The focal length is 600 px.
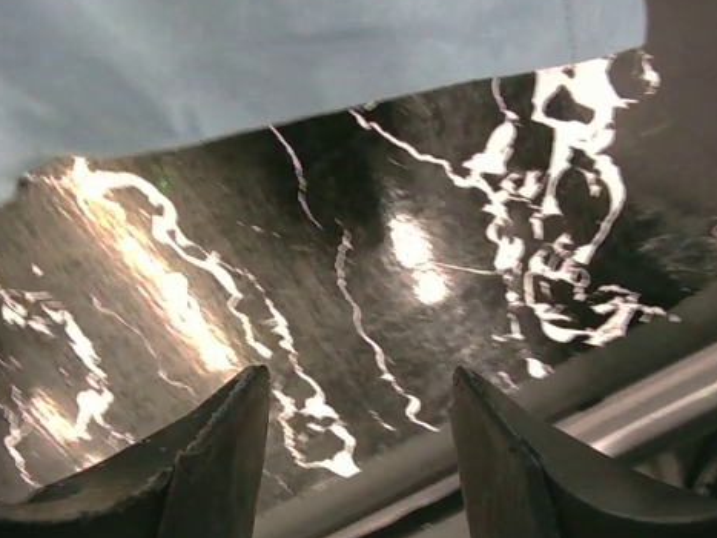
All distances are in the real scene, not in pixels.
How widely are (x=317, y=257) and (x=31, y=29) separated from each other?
10.3 cm

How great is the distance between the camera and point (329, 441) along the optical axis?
0.230m

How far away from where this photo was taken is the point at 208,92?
0.176 metres

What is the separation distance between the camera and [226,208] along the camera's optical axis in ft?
0.631

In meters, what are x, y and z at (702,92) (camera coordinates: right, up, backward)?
(0.111, 0.057, -0.196)

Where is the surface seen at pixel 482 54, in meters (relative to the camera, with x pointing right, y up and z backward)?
(0.037, 0.063, -0.181)

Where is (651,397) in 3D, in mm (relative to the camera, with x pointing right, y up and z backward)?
(122, -53, -245)

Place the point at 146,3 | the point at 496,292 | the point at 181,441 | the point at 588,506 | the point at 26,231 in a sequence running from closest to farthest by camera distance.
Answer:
the point at 588,506, the point at 181,441, the point at 146,3, the point at 26,231, the point at 496,292

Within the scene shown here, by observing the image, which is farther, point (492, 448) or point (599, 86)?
point (599, 86)

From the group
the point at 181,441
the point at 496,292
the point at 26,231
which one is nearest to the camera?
the point at 181,441

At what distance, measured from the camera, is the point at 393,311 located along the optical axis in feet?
0.696

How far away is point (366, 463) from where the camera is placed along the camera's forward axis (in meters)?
0.236

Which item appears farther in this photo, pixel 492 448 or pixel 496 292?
pixel 496 292

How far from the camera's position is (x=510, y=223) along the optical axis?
0.205m

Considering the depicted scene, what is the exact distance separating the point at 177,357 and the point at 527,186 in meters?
0.133

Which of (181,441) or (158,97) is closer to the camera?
(181,441)

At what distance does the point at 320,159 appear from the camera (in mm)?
190

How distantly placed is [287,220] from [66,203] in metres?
0.068

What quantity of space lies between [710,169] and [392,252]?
113 millimetres

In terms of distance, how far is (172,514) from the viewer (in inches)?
2.96

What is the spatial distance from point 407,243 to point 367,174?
0.027 metres

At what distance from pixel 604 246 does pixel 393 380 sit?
0.293 feet

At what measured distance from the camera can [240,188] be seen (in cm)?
19.1
